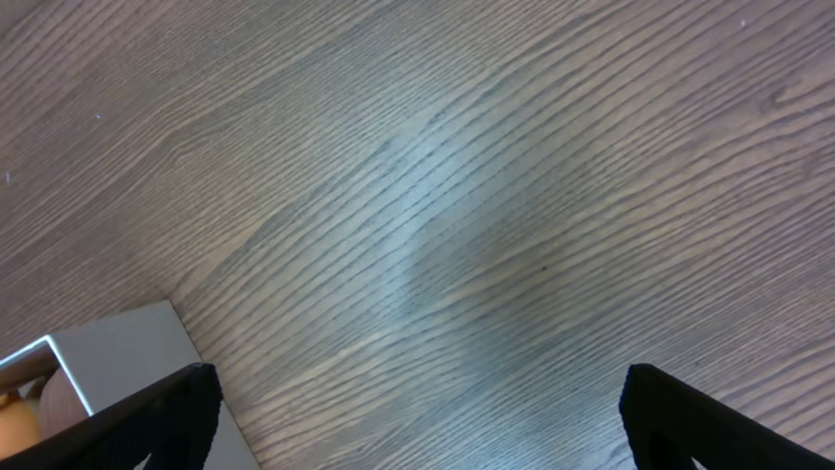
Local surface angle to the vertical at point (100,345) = 1°
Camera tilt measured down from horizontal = 83°
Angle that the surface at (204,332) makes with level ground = 0°
